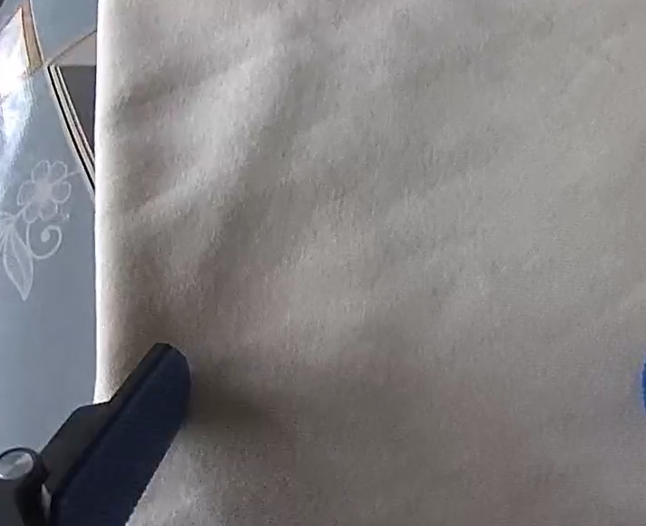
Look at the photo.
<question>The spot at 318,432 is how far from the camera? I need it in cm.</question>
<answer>11.6 cm</answer>
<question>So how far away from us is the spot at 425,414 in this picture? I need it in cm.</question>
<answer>11.5 cm</answer>
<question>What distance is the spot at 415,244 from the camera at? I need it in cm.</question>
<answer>12.4 cm</answer>
